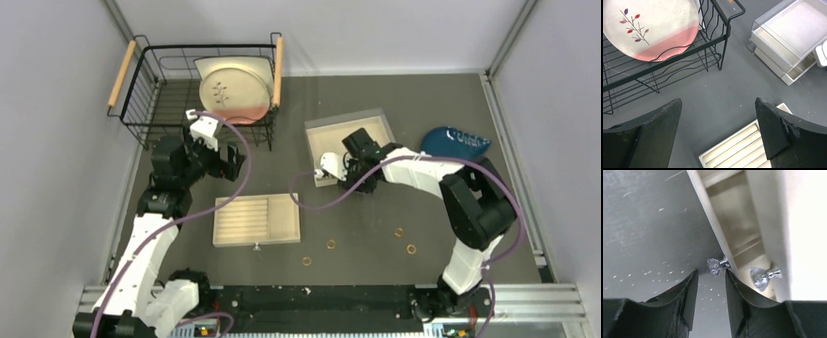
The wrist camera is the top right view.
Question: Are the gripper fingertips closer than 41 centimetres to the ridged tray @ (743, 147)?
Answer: Yes.

